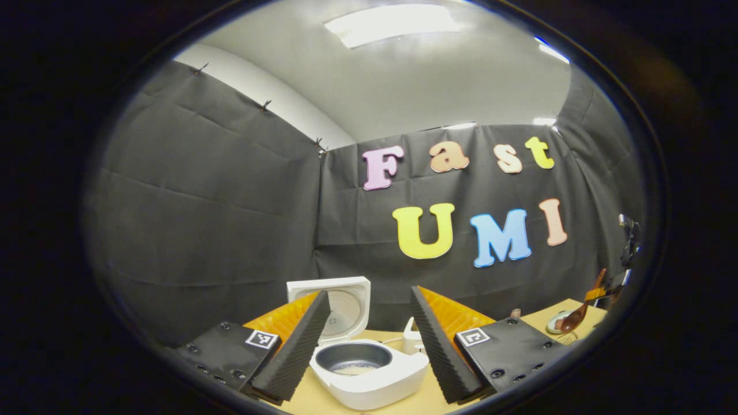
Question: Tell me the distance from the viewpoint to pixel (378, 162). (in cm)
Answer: About 131.8 cm

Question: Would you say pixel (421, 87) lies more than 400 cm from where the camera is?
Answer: No

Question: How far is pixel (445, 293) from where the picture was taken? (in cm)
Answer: About 83.3 cm

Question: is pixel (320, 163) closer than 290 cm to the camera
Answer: Yes

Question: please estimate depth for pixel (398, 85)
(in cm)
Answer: About 201.5 cm

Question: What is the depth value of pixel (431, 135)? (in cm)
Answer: About 123.3 cm

